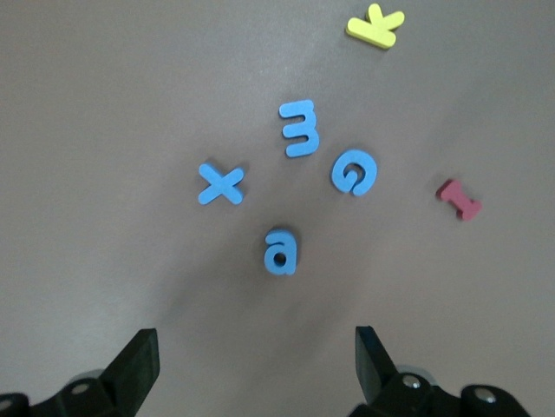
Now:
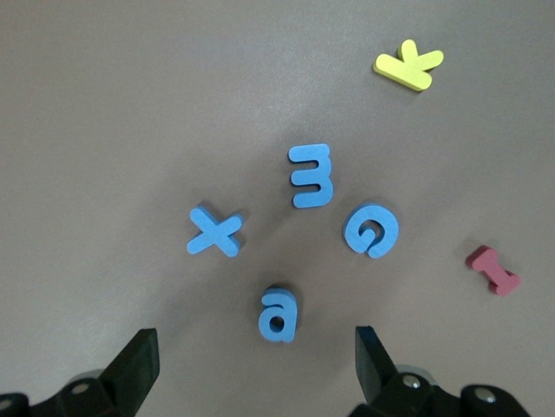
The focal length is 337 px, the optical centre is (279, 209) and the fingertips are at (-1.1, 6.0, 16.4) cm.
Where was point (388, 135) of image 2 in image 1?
[362, 88]
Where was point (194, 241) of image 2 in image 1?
[204, 193]
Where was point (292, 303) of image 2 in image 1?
[292, 240]
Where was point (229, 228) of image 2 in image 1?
[233, 179]
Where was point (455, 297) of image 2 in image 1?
[429, 225]
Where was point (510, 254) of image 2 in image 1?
[472, 185]
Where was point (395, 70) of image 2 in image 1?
[365, 32]
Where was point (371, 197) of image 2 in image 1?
[352, 144]
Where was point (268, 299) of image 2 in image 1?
[271, 238]
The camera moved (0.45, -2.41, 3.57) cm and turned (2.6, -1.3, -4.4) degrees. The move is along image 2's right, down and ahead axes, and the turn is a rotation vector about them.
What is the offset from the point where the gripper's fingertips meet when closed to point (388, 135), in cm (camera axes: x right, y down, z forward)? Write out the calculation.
Match in image 1: (362, 88)
Lens distortion: small
Corrected for the turn = (362, 88) rotated by (-2.6, 1.3, 4.4) degrees = (377, 111)
Disparity in y = 111 − 135 = -24 px
Pixels from centre = 111 − 209 = -98 px
Depth = (focal length × move down − pixels from centre × move ahead) ÷ disparity = (337 × (-2.41) − (-98) × 3.57) ÷ (-24) = (-812.17 − (-349.86)) ÷ (-24) = -462.31 ÷ (-24) = 19.3 cm
Right of the camera = (x − centre x) × depth ÷ focal length = (388 − 279) × 19.3 ÷ 337 = 6.2 cm
Down from the camera = (y − centre y) × depth ÷ focal length = (135 − 209) × 19.3 ÷ 337 = -4.2 cm
Offset = (right, down, depth) − fingertips = (6.2, -4.2, 19.3) − (-1.1, 6.0, 16.4) = (7.3, -10.2, 2.9) cm
Is that point where the fingertips would close? no
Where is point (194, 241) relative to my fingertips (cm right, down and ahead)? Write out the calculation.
Match in image 1: (204, 193)
Lens distortion: small
Corrected for the turn = (204, 193) rotated by (-2.6, 1.3, 4.4) degrees = (213, 203)
Disparity in y = 203 − 241 = -38 px
Pixels from centre = 203 − 209 = -6 px
Depth = (focal length × move down − pixels from centre × move ahead) ÷ disparity = (337 × (-2.41) − (-6) × 3.57) ÷ (-38) = (-812.17 − (-21.42)) ÷ (-38) = -790.75 ÷ (-38) = 20.8 cm
Right of the camera = (x − centre x) × depth ÷ focal length = (194 − 279) × 20.8 ÷ 337 = -5.2 cm
Down from the camera = (y − centre y) × depth ÷ focal length = (241 − 209) × 20.8 ÷ 337 = 2.0 cm
Offset = (right, down, depth) − fingertips = (-5.2, 2.0, 20.8) − (-1.1, 6.0, 16.4) = (-4.1, -4.0, 4.4) cm
Is that point where the fingertips would close? no
